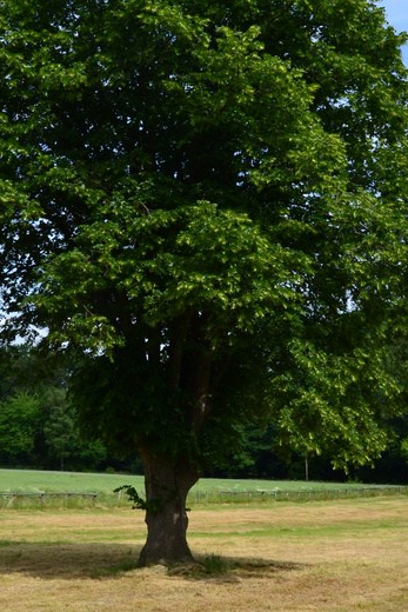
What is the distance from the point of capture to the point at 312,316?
22.7 m

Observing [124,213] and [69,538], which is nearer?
[124,213]

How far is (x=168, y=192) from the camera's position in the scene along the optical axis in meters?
21.1

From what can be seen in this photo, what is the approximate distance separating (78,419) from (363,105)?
33.8 ft

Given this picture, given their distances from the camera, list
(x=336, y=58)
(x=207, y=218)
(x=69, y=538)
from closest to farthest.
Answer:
1. (x=207, y=218)
2. (x=336, y=58)
3. (x=69, y=538)

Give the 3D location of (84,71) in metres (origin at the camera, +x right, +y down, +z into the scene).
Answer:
(-2.67, -5.19, 21.18)

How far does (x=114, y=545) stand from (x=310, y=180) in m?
15.8

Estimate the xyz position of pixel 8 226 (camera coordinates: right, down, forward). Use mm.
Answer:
(-4533, -1839, 21807)

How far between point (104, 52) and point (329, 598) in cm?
1288

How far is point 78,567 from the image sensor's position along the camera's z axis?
24000 millimetres

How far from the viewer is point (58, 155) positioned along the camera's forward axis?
21390 mm

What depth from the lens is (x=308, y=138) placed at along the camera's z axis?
66.4 ft

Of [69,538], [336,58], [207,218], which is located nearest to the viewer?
[207,218]

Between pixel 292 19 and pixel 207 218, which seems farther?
pixel 292 19

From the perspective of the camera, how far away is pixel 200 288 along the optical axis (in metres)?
19.0

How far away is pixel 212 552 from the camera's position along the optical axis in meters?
29.4

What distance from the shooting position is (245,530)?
41410mm

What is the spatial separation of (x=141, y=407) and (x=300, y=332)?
13.3 ft

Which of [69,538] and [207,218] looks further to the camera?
[69,538]

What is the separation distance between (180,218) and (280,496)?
55.0 metres

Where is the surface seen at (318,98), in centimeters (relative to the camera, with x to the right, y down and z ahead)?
(276, -504, 2358)

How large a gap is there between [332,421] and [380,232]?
4.41m

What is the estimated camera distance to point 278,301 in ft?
66.2
